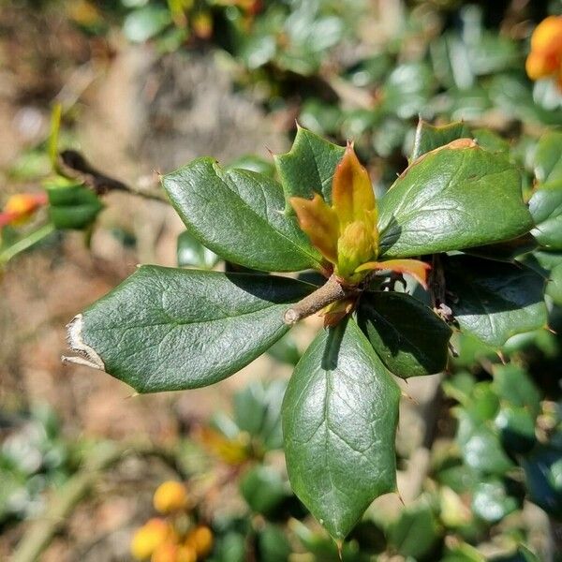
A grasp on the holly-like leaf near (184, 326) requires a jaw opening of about 11 mm.
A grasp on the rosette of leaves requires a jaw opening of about 45 mm.
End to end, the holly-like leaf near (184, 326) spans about 23 mm.
